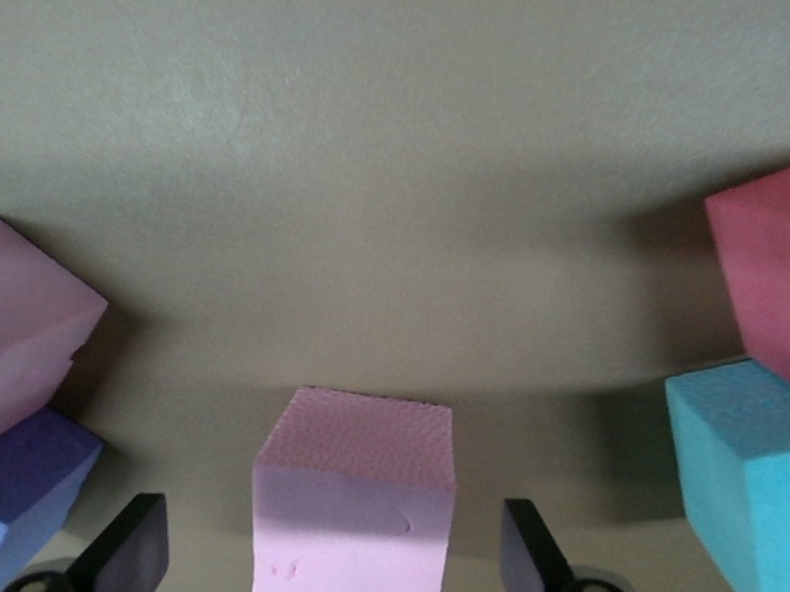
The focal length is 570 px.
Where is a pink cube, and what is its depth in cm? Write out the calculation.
Location: (355, 520)
Edge pixels: (252, 504), (449, 534)
Apparent size = √((449 - 252)² + (534 - 504)²) = 199 px
Real size ≈ 6.0 cm
Distance from the camera = focal length × real size / apparent size = 570 × 6.0 / 199 = 17.2 cm
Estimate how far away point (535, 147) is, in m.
0.192
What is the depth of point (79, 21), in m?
0.199
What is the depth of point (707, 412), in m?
0.181
